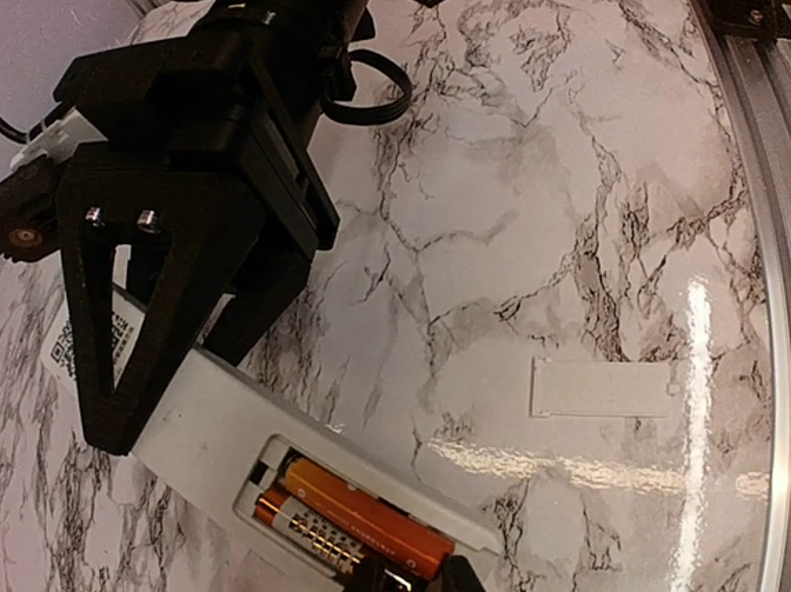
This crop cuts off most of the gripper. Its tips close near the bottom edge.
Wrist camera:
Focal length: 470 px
**how far do the fingers have to go forward to get to the white remote control at (x=200, y=427)**
Roughly 2.6 centimeters.

**What left-right and up-down translation of the end effector aligns it with the white remote control at (x=200, y=427), leaving depth alone?**
Left by 5.4 centimeters, up by 2.0 centimeters.

